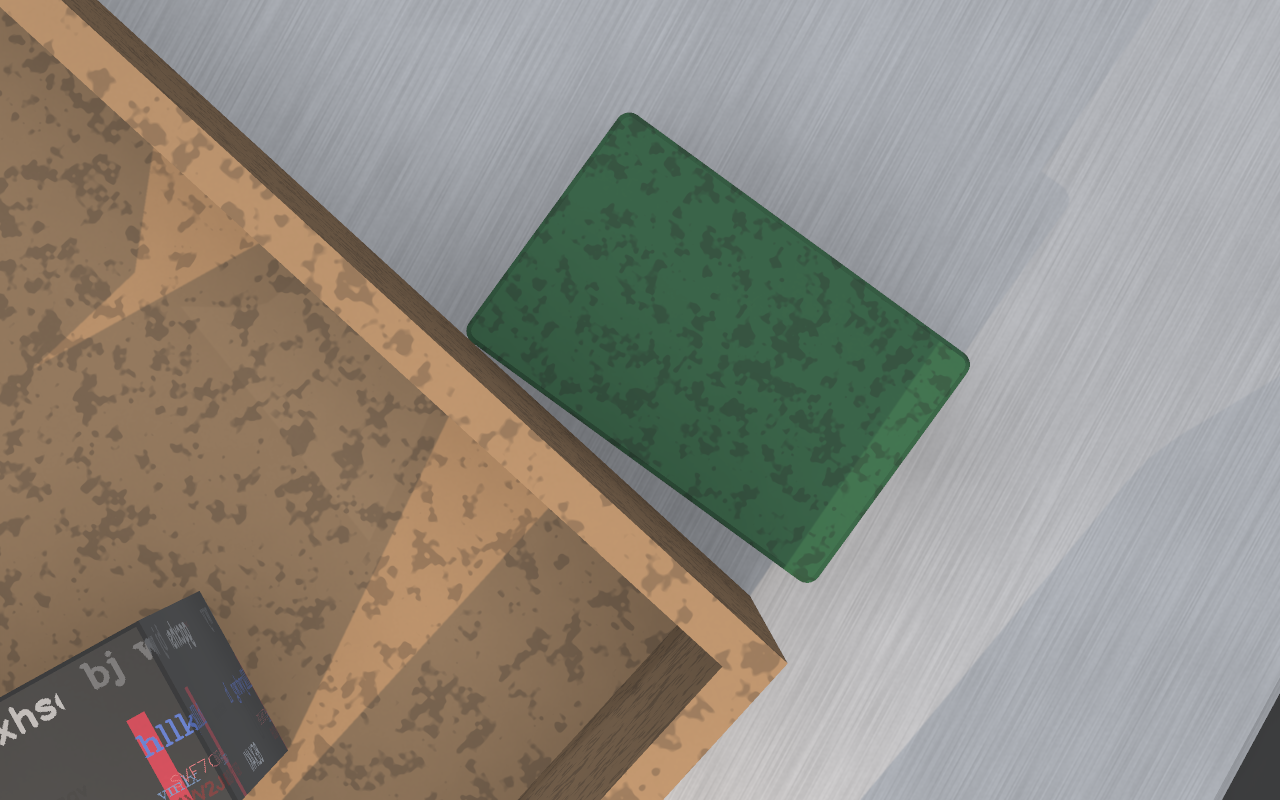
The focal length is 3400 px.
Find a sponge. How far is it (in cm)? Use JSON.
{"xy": [718, 347], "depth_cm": 67.1}
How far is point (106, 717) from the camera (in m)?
0.617
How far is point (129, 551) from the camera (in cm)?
70.6
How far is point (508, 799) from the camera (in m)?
0.706
